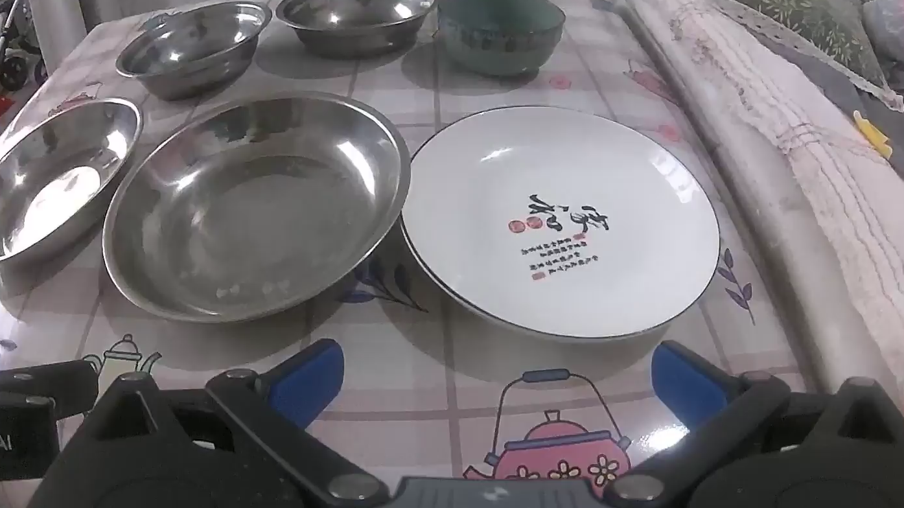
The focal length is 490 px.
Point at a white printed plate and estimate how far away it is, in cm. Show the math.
Position in the image: (555, 220)
Endpoints: (409, 190), (717, 256)
Apparent size = sqrt((717 - 409)^2 + (256 - 190)^2) = 315 px
Actual size: about 17.5 cm
Depth = focal length * actual size / apparent size = 490 * 17.5 / 315 = 27.2 cm
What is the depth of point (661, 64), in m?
0.509
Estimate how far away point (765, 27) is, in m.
0.489
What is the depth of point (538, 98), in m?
0.398
